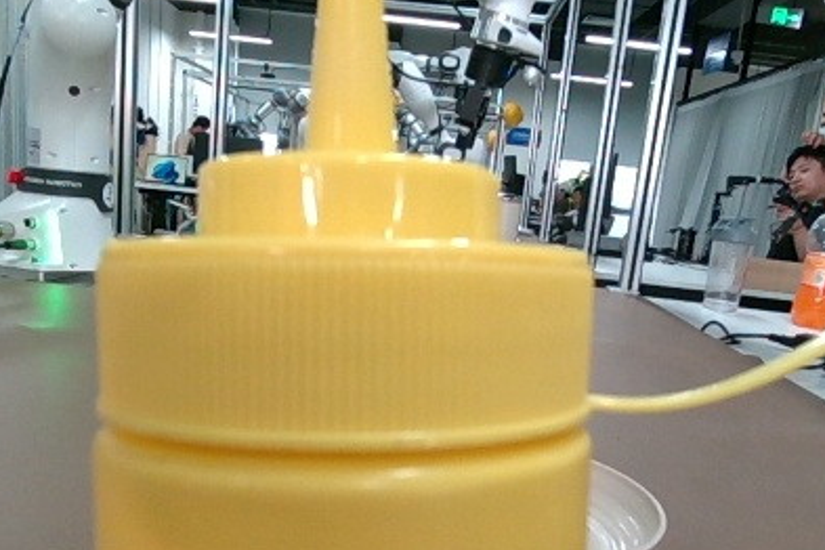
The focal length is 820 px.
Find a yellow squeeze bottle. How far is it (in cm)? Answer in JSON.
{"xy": [343, 517], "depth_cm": 7.2}
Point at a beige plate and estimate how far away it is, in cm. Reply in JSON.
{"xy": [620, 517], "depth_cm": 45.6}
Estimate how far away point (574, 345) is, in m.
0.09
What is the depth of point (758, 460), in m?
0.64
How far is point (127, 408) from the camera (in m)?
0.08
